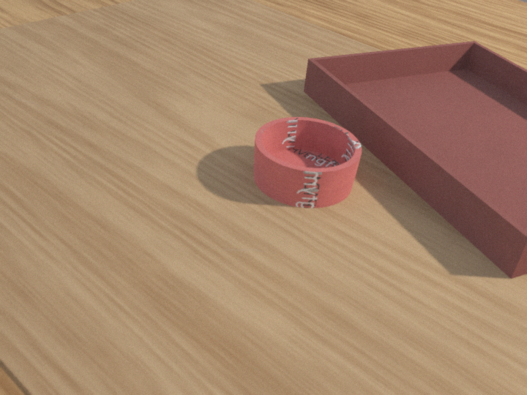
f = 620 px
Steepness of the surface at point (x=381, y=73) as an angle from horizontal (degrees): 90
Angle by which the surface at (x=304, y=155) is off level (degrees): 0
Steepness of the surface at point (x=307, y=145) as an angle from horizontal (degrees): 86
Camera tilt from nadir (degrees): 55
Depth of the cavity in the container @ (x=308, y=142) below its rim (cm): 2.0
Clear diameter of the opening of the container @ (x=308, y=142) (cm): 5.3
